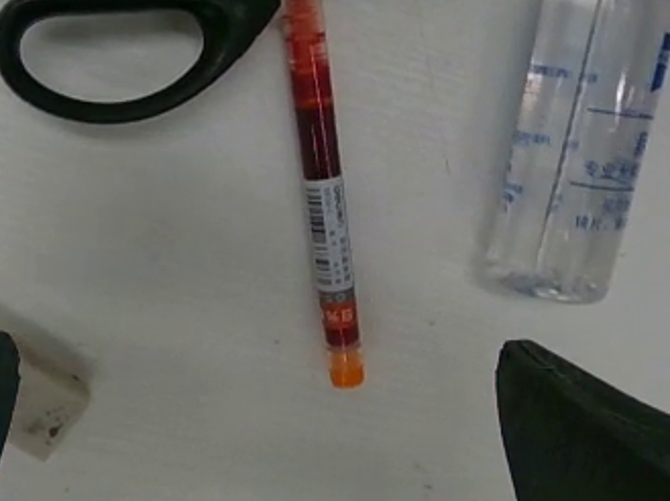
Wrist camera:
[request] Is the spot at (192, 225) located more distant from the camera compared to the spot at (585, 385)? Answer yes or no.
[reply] Yes
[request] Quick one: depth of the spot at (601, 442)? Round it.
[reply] ~0.10m
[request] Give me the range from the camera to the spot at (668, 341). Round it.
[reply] ~0.25m
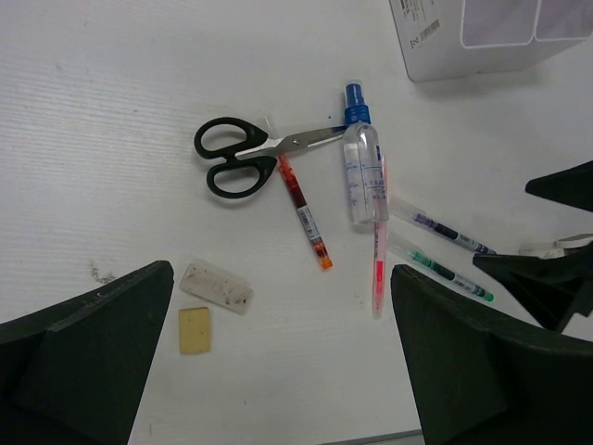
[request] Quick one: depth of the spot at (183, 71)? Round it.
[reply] ~0.29m
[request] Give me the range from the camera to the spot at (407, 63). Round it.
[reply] ~0.37m
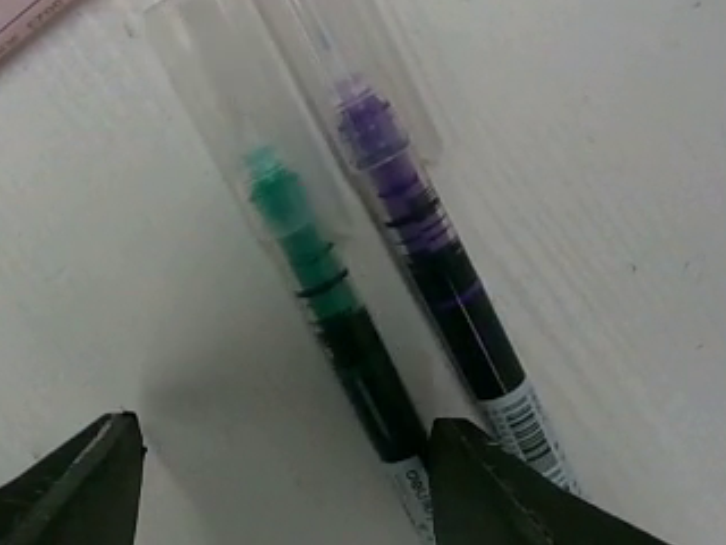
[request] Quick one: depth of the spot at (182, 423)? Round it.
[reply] ~0.15m
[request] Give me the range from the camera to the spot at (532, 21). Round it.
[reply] ~0.14m
